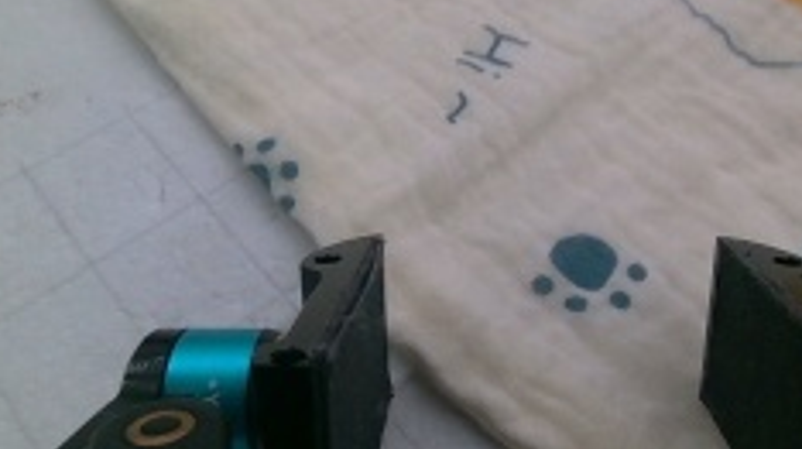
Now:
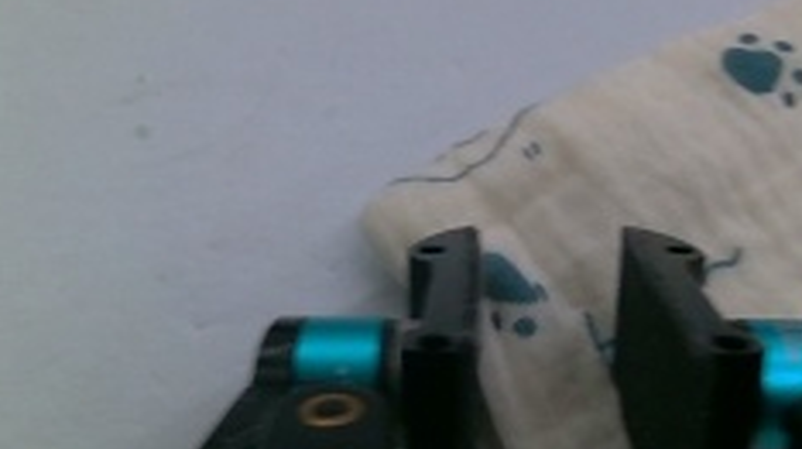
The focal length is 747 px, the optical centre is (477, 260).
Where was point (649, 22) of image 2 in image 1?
out of view
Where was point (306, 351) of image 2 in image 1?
on the gripper
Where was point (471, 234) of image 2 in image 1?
on the gripper
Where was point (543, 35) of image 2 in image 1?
out of view
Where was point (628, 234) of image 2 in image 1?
on the gripper
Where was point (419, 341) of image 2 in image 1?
on the gripper
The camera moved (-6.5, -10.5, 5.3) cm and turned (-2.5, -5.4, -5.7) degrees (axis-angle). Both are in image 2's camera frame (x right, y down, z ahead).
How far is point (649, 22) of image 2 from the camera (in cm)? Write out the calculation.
Same point in image 1: out of view, so can't triangulate
Depth by eye: about 14.7 cm
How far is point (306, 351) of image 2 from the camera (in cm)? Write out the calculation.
Same point in image 1: it moves with the camera, so can't triangulate
Depth by eye: about 7.7 cm
